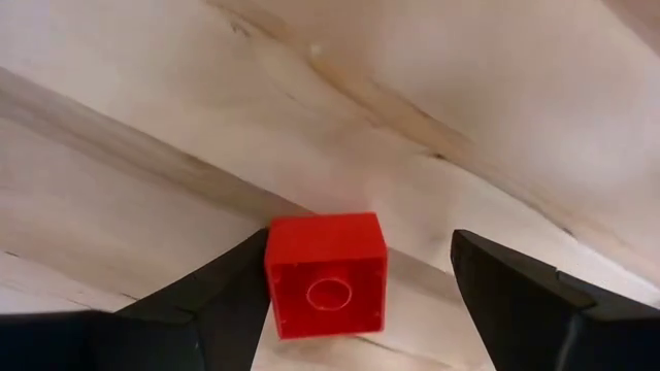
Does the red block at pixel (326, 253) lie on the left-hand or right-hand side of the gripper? left
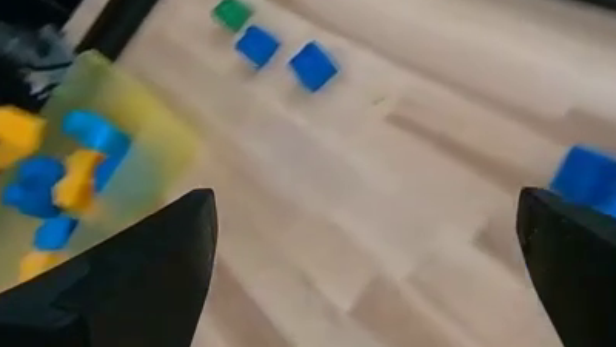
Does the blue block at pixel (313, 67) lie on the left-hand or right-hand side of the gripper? left
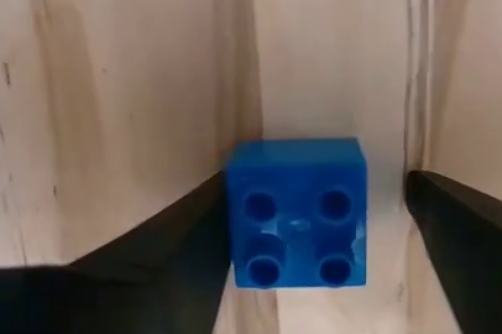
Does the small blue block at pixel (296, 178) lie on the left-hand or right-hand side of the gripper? left
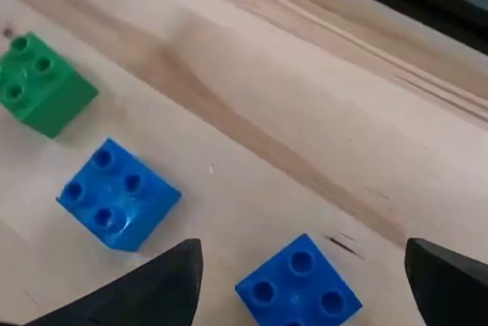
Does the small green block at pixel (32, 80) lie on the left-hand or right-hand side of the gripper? left
